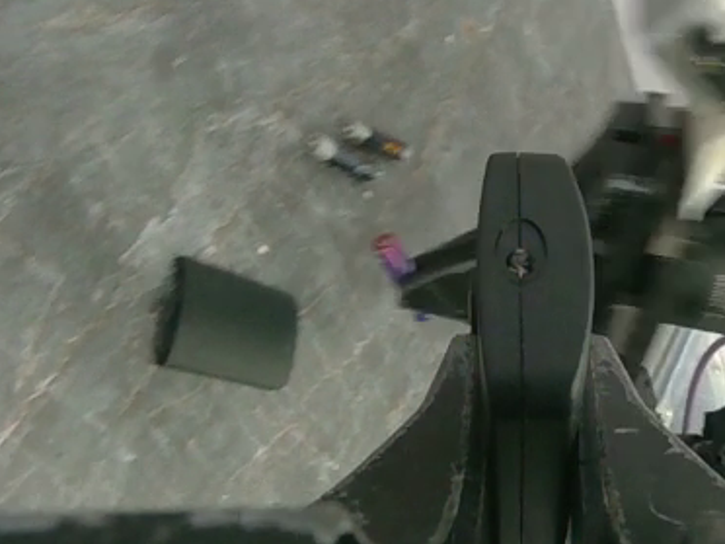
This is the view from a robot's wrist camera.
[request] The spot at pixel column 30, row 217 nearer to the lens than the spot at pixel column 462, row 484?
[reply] no
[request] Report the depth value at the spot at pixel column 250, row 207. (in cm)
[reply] Somewhere near 34.0 centimeters.
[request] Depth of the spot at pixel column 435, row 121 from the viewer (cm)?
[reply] It's about 44.5 centimeters away.
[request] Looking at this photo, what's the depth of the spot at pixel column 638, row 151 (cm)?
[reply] Somewhere near 28.3 centimeters.
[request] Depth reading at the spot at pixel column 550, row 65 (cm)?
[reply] The spot at pixel column 550, row 65 sits about 56.2 centimeters away.
